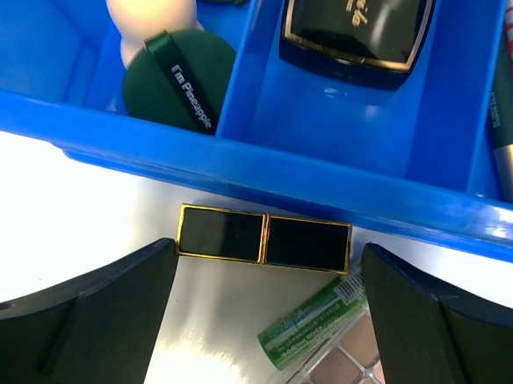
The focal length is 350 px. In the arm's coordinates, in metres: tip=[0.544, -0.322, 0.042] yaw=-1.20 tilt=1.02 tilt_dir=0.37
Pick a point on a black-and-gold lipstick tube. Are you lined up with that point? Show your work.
Black-and-gold lipstick tube: at (263, 239)
Going straight down, the gripper lands at: (267, 250)
Offset right in the image ≈ -0.001 m
Offset up in the image ≈ 0.005 m
Image right, in the arm's axes = (cos(yaw), sin(yaw)) = (cos(-1.20), sin(-1.20)) = (0.362, -0.932)
Image up, in the arm's axes = (-sin(yaw), cos(yaw)) = (0.932, 0.362)
Move = offset right × image right + offset up × image up = -0.001 × (0.362, -0.932) + 0.005 × (0.932, 0.362) = (0.004, 0.003) m
Target = tip + move = (0.544, -0.322) + (0.004, 0.003) = (0.548, -0.319) m
Distance to move = √(0.004² + 0.003²) = 0.005 m
Lined up (within 0.02 m)? 0.005 < 0.02, so yes
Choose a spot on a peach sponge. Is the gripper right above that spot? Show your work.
Peach sponge: at (149, 20)
Going straight down, the gripper lands at: (267, 250)
Offset right in the image ≈ -0.044 m
Offset up in the image ≈ 0.085 m
Image right, in the arm's axes = (cos(yaw), sin(yaw)) = (cos(-1.20), sin(-1.20)) = (0.362, -0.932)
Image up, in the arm's axes = (-sin(yaw), cos(yaw)) = (0.932, 0.362)
Move = offset right × image right + offset up × image up = -0.044 × (0.362, -0.932) + 0.085 × (0.932, 0.362) = (0.063, 0.072) m
Target = tip + move = (0.544, -0.322) + (0.063, 0.072) = (0.607, -0.250) m
Distance to move = √(0.063² + 0.072²) = 0.096 m
Lined up (within 0.02 m)? 0.096 ≥ 0.02, so no
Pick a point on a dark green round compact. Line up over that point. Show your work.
Dark green round compact: at (180, 81)
Going straight down, the gripper lands at: (267, 250)
Offset right in the image ≈ -0.035 m
Offset up in the image ≈ 0.065 m
Image right, in the arm's axes = (cos(yaw), sin(yaw)) = (cos(-1.20), sin(-1.20)) = (0.362, -0.932)
Image up, in the arm's axes = (-sin(yaw), cos(yaw)) = (0.932, 0.362)
Move = offset right × image right + offset up × image up = -0.035 × (0.362, -0.932) + 0.065 × (0.932, 0.362) = (0.048, 0.056) m
Target = tip + move = (0.544, -0.322) + (0.048, 0.056) = (0.592, -0.266) m
Distance to move = √(0.048² + 0.056²) = 0.074 m
Lined up to begin with (within 0.02 m)? 0.074 ≥ 0.02, so no
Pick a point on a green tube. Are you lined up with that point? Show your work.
Green tube: at (312, 324)
Going straight down, the gripper lands at: (267, 250)
Offset right in the image ≈ 0.021 m
Offset up in the image ≈ -0.033 m
Image right, in the arm's axes = (cos(yaw), sin(yaw)) = (cos(-1.20), sin(-1.20)) = (0.362, -0.932)
Image up, in the arm's axes = (-sin(yaw), cos(yaw)) = (0.932, 0.362)
Move = offset right × image right + offset up × image up = 0.021 × (0.362, -0.932) + (-0.033) × (0.932, 0.362) = (-0.023, -0.032) m
Target = tip + move = (0.544, -0.322) + (-0.023, -0.032) = (0.521, -0.354) m
Distance to move = √((-0.023)² + (-0.032)²) = 0.039 m
Lined up (within 0.02 m)? 0.039 ≥ 0.02, so no
